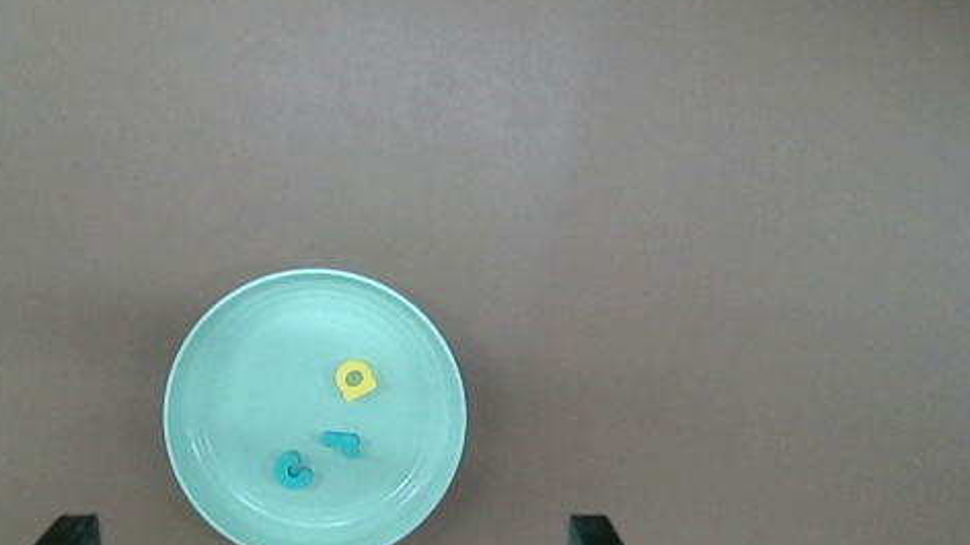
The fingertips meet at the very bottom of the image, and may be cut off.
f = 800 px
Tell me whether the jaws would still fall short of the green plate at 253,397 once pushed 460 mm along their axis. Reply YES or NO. NO
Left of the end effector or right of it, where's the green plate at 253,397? left
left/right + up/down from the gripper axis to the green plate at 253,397 80 mm to the left, 83 mm down
